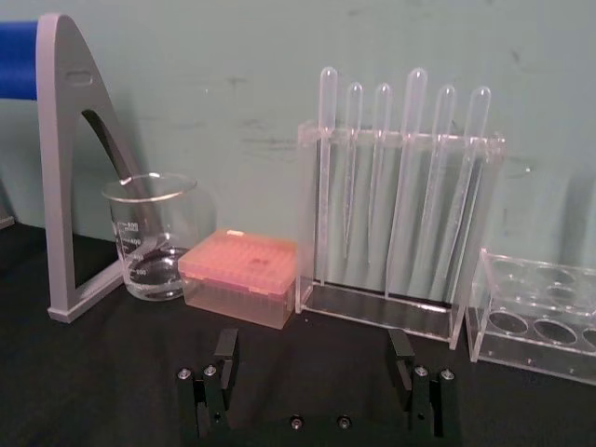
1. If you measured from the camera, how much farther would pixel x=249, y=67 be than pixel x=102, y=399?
8.6 centimeters
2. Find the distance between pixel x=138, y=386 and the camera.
29.0 centimeters
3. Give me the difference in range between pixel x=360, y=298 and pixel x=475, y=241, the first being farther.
7.8 centimeters
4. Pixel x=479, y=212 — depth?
31.5 centimeters
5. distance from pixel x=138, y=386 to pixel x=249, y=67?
30.6 centimeters
